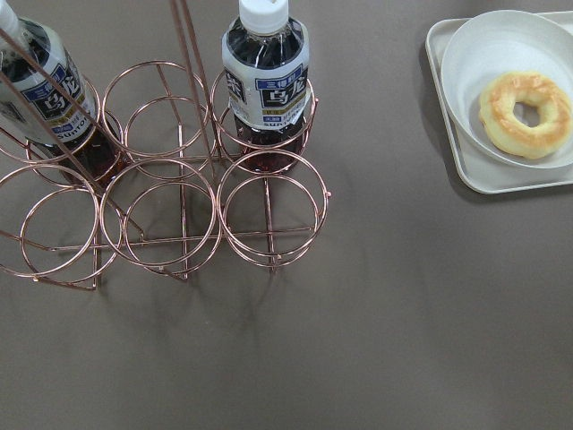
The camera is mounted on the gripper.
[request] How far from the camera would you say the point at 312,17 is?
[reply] approximately 19.9 in
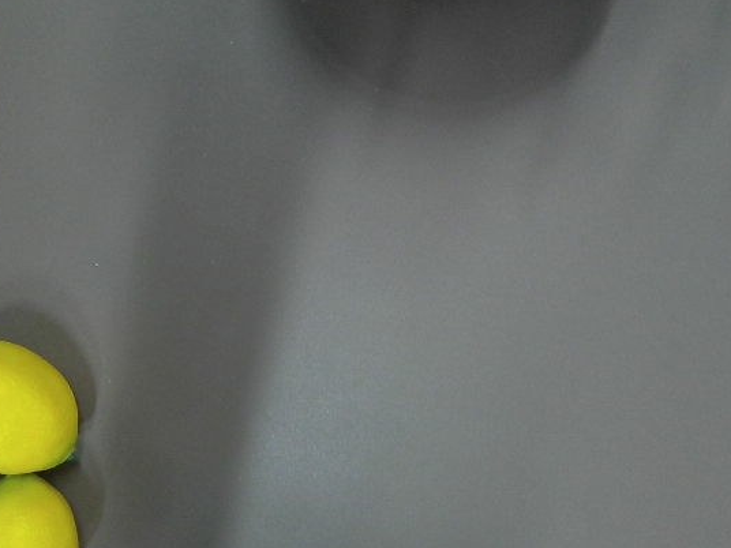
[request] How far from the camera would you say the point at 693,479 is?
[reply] approximately 15.5 in
